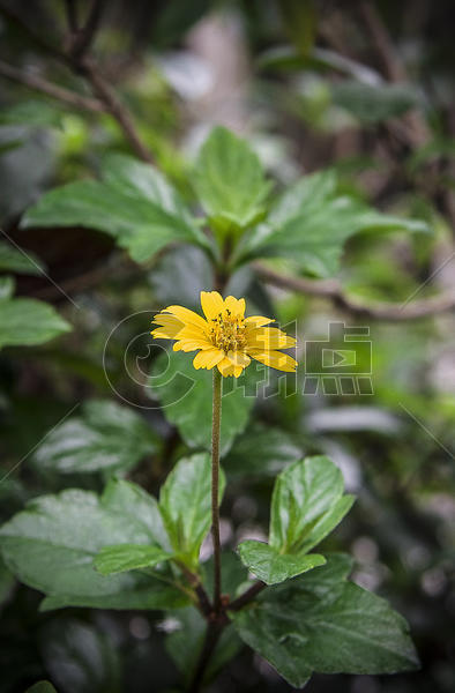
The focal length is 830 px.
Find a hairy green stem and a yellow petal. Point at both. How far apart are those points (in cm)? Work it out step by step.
Hairy green stem: at (216, 489), depth ≈ 14.1 cm
Yellow petal: at (268, 338), depth ≈ 14.3 cm
Difference in the image plane ≈ 2.7 cm
Depth difference = 14.3 - 14.1 = 0.2 cm
Straight-line distance = √(difference in the image plane² + depth difference²) = √(2.7² + 0.2²) = 2.7 cm
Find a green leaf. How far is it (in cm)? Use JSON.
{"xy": [316, 226], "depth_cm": 19.6}
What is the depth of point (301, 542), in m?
0.15
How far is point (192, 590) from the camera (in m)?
0.16
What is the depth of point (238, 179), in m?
0.21
